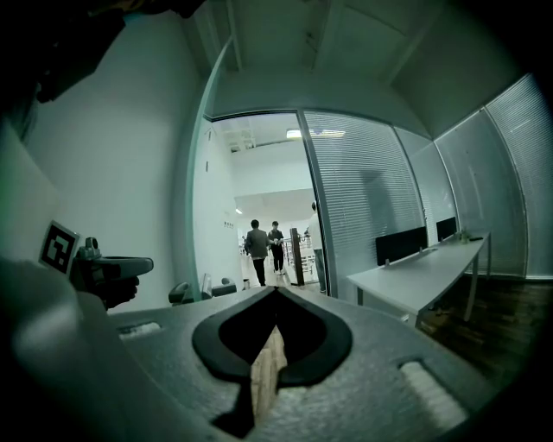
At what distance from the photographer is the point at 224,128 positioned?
2.087 metres

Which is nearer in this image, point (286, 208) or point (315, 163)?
point (315, 163)

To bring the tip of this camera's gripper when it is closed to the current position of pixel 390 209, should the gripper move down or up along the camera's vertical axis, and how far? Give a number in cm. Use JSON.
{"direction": "up", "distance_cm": 14.4}

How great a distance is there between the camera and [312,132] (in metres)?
1.003

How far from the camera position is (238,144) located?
8.588 feet

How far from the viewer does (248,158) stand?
2793mm

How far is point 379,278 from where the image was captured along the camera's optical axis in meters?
0.671

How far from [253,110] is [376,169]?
4.159ft

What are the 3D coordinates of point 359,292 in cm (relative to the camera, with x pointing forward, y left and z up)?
(75.0, -56.7, -50.8)

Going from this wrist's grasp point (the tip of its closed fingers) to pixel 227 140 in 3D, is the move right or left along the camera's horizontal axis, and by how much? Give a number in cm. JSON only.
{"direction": "left", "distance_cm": 104.3}

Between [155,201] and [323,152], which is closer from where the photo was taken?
[155,201]

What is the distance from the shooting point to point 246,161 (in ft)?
9.126

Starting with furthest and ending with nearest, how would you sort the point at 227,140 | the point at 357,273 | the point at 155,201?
the point at 227,140 → the point at 357,273 → the point at 155,201

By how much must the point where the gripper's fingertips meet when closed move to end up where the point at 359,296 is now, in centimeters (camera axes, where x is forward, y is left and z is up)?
(63.7, -58.4, -48.8)

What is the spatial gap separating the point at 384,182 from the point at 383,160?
256 mm

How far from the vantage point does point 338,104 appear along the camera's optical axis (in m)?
1.047

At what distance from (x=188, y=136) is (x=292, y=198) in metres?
2.405

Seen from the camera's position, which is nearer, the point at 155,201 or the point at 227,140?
the point at 155,201

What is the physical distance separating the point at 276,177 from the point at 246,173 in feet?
2.162

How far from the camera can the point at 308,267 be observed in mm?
2710

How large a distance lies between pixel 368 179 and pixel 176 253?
5.440 feet

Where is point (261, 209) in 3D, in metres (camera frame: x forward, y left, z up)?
(2.984, 0.369, 0.231)

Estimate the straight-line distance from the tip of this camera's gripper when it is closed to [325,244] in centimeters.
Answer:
85.1

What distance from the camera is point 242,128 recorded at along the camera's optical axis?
218.5cm

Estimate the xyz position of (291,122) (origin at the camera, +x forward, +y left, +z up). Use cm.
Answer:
(217.3, -27.5, 188.3)

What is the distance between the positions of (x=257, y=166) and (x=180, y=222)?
2.312 m

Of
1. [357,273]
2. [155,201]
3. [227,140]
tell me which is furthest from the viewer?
[227,140]
